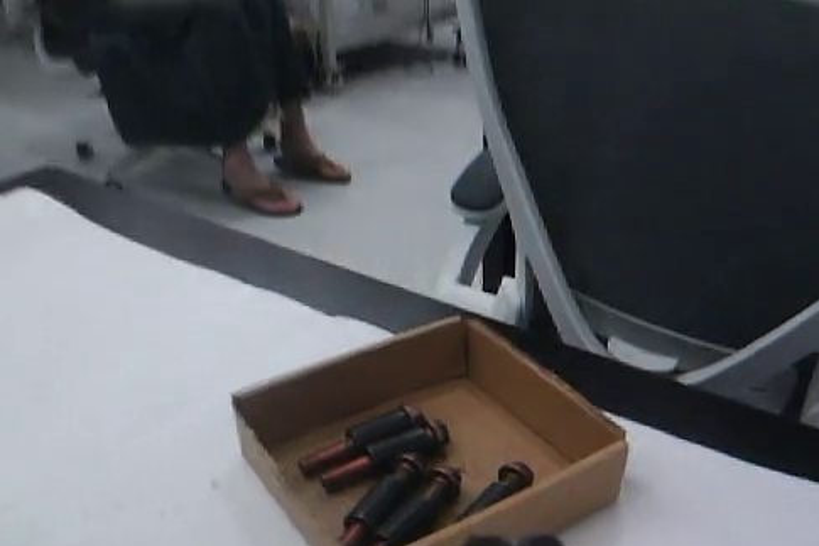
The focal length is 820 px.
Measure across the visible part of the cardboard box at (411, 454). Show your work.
Actual size ≈ 16.6 cm
Opposite edges: (293, 520), (553, 376)
Apparent size = √((553 - 293)² + (520 - 376)²) = 297 px
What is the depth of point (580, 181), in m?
0.754
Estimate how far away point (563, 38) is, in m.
0.695
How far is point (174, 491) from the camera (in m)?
0.448
